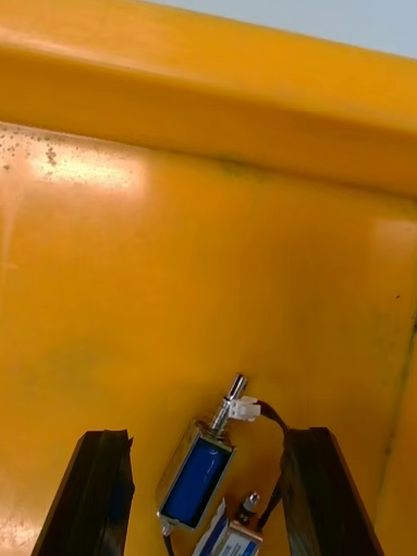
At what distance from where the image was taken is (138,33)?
80 mm

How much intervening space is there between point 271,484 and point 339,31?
0.554 feet

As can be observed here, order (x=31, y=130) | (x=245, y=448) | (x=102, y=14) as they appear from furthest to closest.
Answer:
1. (x=245, y=448)
2. (x=31, y=130)
3. (x=102, y=14)

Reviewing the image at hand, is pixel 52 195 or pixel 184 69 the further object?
pixel 52 195

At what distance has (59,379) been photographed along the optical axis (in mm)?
156

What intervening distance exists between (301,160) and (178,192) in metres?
0.045

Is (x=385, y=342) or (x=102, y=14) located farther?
(x=385, y=342)

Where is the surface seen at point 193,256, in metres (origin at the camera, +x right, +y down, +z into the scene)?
(-0.005, -0.008, 0.153)

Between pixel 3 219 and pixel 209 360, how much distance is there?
88 millimetres

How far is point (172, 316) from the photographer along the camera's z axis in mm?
155

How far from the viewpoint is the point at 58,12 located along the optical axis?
0.078 m

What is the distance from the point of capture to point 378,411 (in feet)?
0.543

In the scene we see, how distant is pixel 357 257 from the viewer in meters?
0.156

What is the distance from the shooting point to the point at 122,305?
0.504 feet

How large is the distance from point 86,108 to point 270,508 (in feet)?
0.489

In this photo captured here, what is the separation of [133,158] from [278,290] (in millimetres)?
70

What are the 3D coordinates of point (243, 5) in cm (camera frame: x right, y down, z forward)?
(1.2, -9.6, 14.3)

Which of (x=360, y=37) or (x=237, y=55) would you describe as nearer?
(x=237, y=55)

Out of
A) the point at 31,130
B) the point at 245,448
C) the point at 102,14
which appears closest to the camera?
the point at 102,14

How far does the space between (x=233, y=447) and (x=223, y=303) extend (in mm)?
48

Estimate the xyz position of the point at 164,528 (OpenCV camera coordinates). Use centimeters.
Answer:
(-1.5, 8.4, 15.1)

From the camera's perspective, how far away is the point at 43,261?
0.150 m

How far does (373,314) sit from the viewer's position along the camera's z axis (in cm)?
16.0
